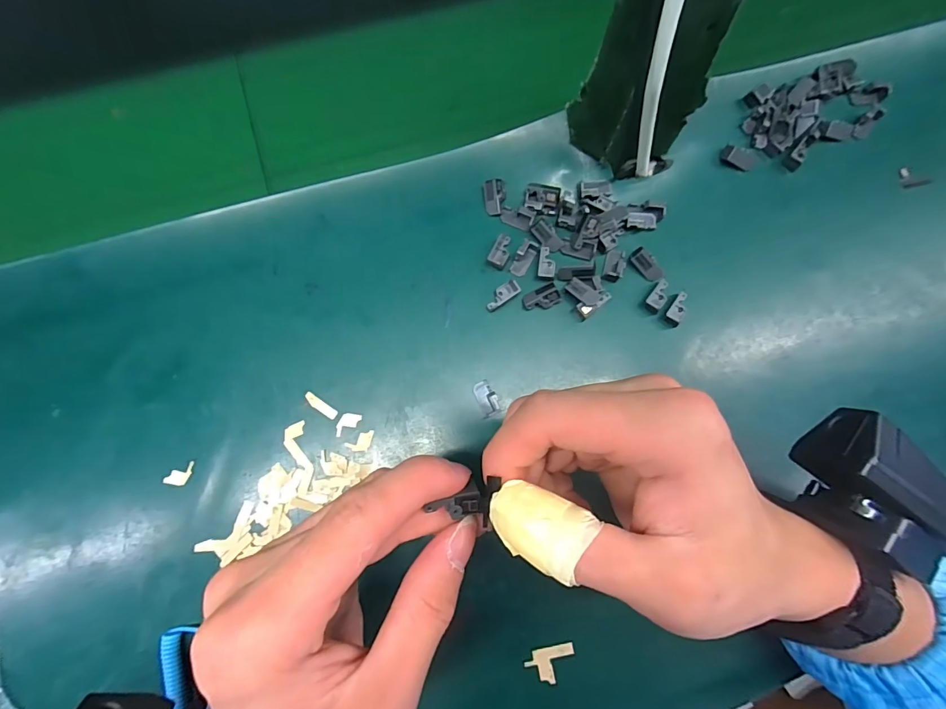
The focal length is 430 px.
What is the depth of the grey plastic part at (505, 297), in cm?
26.4
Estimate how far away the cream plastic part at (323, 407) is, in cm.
25.0
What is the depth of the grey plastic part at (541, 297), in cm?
26.4
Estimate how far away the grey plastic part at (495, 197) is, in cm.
27.4
